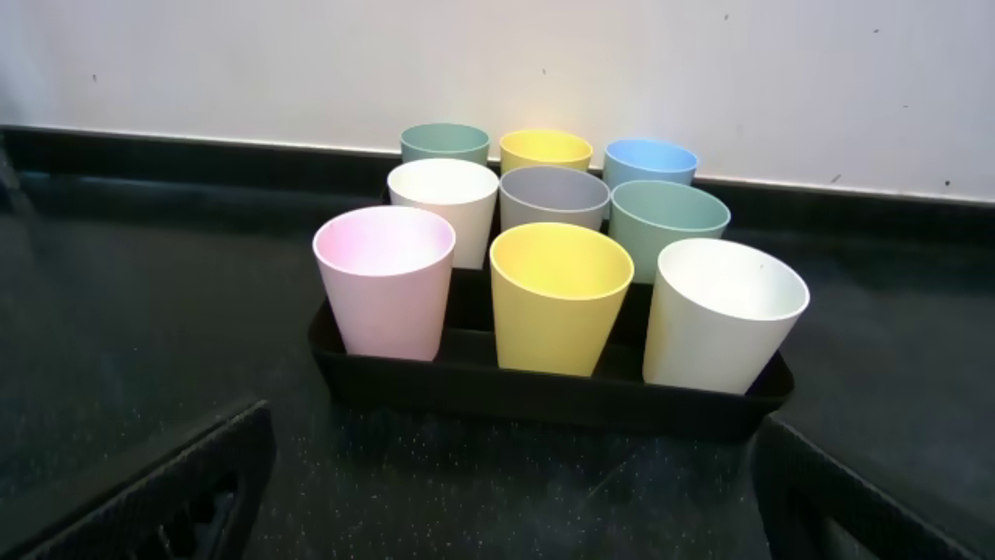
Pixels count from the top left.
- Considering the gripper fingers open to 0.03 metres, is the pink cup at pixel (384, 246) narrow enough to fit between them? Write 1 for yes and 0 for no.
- 0
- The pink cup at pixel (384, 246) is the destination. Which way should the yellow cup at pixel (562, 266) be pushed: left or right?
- left
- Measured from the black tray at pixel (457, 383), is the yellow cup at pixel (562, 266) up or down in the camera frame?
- up
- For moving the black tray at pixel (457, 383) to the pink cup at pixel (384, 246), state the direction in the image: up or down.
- up
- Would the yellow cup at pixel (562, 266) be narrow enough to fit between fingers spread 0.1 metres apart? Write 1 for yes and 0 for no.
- 1
